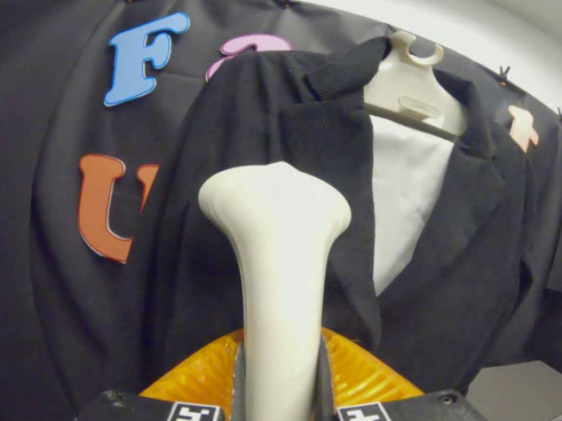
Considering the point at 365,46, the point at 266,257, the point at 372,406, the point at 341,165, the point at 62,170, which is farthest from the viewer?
the point at 62,170

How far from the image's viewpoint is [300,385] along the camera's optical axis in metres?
0.094

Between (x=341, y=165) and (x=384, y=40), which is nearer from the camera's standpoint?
(x=341, y=165)

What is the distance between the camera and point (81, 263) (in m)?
0.636

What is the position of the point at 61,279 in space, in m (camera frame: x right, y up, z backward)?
(-0.629, -0.216, -0.635)

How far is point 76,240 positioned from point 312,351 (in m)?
0.765

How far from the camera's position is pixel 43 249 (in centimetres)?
61.0

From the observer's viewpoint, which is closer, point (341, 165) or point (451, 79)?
point (341, 165)

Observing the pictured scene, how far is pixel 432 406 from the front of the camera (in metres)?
0.058

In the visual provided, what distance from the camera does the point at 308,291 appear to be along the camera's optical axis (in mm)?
120

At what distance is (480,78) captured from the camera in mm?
694

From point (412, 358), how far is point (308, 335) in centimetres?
17.5

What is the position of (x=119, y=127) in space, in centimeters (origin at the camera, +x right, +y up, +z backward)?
(-40.0, 24.3, -61.8)

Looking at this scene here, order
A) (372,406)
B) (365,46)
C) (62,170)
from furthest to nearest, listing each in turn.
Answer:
(62,170)
(365,46)
(372,406)

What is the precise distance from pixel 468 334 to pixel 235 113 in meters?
0.321

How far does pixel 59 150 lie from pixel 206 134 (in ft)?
2.129

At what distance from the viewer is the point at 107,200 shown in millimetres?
625

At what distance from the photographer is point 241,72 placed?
9.64 inches

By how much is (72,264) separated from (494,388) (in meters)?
1.082

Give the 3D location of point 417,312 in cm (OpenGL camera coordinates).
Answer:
(11.5, -9.7, -21.2)

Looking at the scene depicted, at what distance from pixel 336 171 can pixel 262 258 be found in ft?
0.392

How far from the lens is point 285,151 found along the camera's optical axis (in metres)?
0.223
